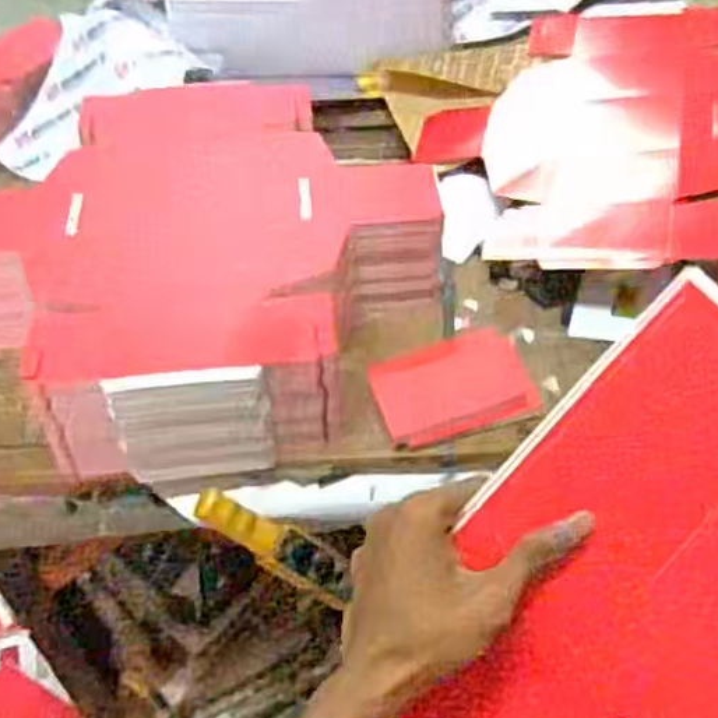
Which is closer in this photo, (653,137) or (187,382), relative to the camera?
(187,382)

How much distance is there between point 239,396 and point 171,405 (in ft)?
0.193

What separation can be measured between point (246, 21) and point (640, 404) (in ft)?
2.968

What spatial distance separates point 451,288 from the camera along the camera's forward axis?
98.6cm

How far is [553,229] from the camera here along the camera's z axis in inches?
38.20

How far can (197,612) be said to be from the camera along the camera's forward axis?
3.926 ft

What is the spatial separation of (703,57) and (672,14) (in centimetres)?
12.3

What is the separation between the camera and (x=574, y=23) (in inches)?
44.95

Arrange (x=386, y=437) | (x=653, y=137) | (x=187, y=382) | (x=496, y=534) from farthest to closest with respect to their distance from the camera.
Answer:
1. (x=653, y=137)
2. (x=386, y=437)
3. (x=187, y=382)
4. (x=496, y=534)

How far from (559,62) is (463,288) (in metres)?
0.355

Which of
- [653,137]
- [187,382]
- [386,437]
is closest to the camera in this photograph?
[187,382]

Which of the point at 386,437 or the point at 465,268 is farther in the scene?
the point at 465,268

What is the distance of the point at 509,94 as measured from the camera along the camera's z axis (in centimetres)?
108.3

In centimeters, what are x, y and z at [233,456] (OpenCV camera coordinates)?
(-10.9, 8.4, 79.6)

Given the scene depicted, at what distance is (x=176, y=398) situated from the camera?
0.758m

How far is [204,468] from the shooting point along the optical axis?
804 mm

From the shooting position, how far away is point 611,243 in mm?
933

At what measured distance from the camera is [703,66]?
101.8 cm

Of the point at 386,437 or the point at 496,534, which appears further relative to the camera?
the point at 386,437

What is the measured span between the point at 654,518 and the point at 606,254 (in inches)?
20.41

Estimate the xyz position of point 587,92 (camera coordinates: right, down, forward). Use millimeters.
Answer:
(283, -330, 1048)

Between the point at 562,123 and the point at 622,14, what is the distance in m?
0.237

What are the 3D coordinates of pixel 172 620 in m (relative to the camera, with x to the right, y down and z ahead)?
(-0.240, 0.340, 1.193)
